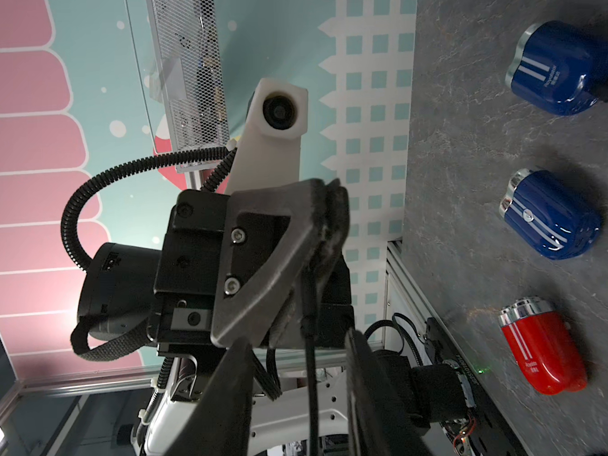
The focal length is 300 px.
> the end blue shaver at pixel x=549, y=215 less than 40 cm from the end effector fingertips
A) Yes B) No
A
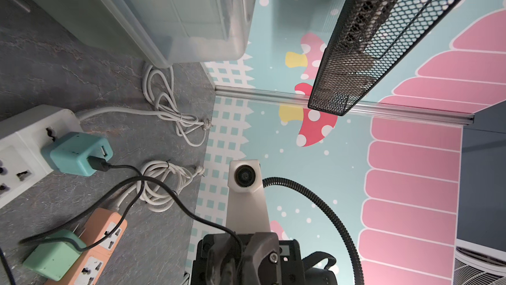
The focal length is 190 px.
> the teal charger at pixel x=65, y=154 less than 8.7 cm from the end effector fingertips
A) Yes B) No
B
